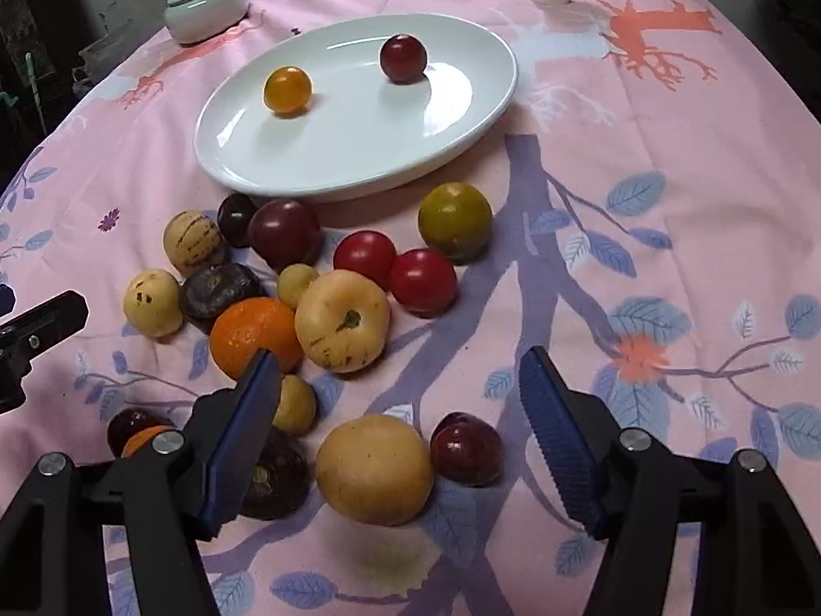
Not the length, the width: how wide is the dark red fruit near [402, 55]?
The breadth of the dark red fruit near [402, 55] is about 39 mm.
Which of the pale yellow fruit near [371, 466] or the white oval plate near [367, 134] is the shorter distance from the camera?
Of the pale yellow fruit near [371, 466] and the white oval plate near [367, 134], the one in front from the camera's view is the pale yellow fruit.
